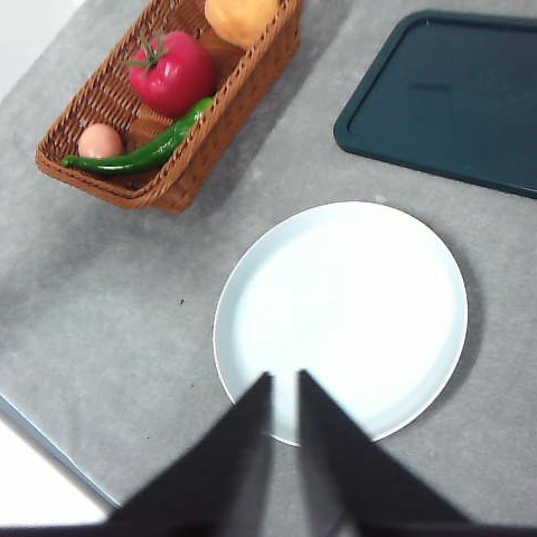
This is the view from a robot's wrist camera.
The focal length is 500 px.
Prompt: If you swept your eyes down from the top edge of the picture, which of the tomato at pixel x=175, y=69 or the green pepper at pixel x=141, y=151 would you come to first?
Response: the tomato

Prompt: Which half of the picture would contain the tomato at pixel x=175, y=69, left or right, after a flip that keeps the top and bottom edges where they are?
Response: right

